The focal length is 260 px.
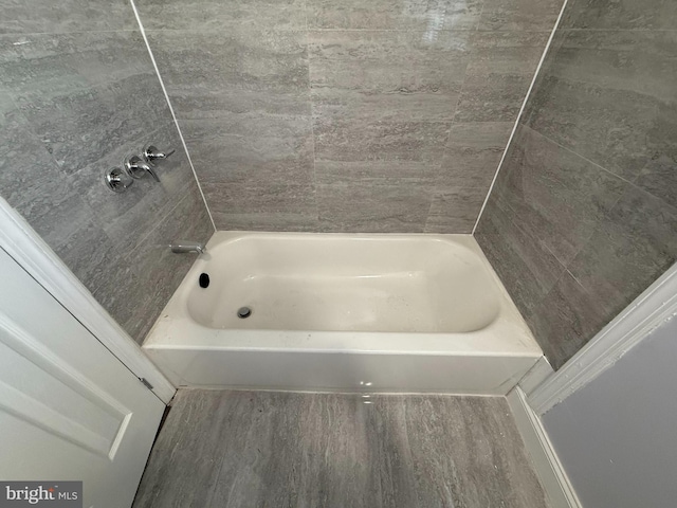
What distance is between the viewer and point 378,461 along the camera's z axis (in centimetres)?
92

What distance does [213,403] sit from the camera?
1.05 metres

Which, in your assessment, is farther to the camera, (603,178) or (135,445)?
(135,445)

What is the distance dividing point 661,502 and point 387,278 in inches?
41.9

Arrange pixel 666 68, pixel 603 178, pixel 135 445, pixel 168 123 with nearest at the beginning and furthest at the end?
pixel 666 68
pixel 603 178
pixel 135 445
pixel 168 123

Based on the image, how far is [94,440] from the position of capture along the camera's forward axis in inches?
27.7

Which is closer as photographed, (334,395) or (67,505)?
(67,505)

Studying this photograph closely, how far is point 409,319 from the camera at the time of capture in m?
1.29

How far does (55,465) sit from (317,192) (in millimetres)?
1151

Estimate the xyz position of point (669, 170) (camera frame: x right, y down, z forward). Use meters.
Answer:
(0.69, -0.17, 0.55)

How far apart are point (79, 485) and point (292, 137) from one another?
1.24m

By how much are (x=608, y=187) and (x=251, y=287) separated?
1444 mm

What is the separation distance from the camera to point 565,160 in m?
0.80

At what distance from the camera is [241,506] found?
0.83 m

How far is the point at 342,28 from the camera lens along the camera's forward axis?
0.86m

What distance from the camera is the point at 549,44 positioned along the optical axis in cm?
87

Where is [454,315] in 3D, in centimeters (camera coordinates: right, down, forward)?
(53, 28, 121)

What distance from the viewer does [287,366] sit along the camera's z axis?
3.07 ft

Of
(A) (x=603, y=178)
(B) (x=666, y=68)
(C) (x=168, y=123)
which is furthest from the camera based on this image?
(C) (x=168, y=123)

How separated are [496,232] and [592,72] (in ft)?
1.95

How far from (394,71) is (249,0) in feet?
1.69

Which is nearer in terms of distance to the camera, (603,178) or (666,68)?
(666,68)

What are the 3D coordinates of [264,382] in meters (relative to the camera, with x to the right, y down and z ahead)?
(-0.29, 0.51, 1.04)
